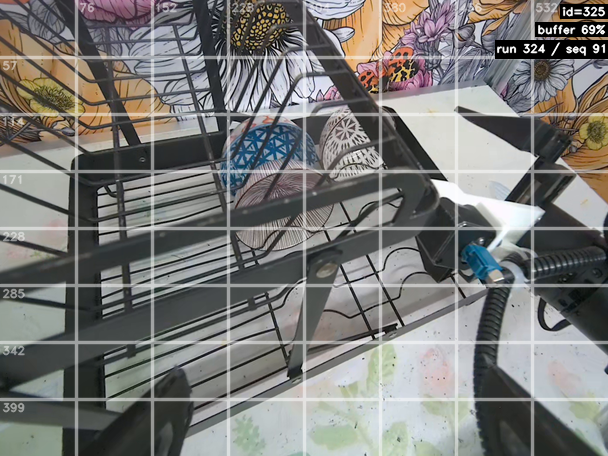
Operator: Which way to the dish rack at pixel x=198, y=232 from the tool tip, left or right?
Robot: left
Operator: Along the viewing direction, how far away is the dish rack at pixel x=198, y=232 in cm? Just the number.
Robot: 6.6
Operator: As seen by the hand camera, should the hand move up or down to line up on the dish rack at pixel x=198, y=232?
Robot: up
